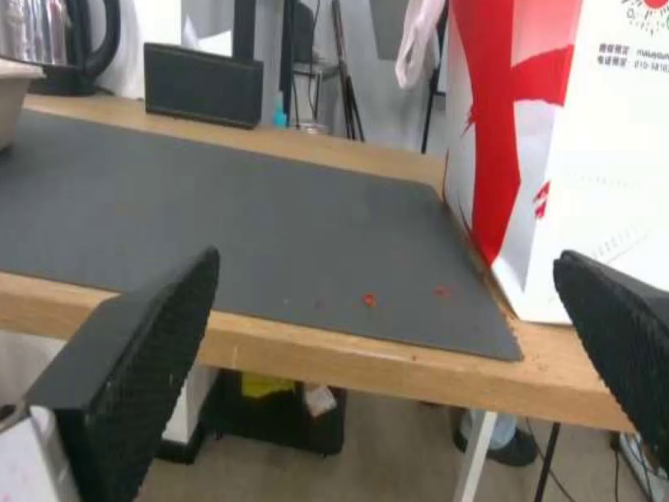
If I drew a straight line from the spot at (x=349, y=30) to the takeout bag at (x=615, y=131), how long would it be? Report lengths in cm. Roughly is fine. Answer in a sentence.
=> The actual distance between the spot at (x=349, y=30) and the takeout bag at (x=615, y=131) is close to 272 centimetres.
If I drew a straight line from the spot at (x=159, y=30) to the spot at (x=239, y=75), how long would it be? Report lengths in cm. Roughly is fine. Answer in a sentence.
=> The actual distance between the spot at (x=159, y=30) and the spot at (x=239, y=75) is close to 23 centimetres.
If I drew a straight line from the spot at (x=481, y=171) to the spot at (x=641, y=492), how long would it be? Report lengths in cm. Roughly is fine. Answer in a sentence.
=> The actual distance between the spot at (x=481, y=171) and the spot at (x=641, y=492) is close to 164 centimetres.
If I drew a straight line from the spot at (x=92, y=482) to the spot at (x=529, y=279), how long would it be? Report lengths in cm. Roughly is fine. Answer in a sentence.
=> The actual distance between the spot at (x=92, y=482) and the spot at (x=529, y=279) is close to 31 centimetres.
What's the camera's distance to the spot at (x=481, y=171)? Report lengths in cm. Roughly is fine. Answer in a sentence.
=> From where the picture was taken, the spot at (x=481, y=171) is about 35 centimetres away.
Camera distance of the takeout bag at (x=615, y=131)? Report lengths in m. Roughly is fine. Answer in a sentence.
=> The z-distance from the camera to the takeout bag at (x=615, y=131) is 0.27 metres.
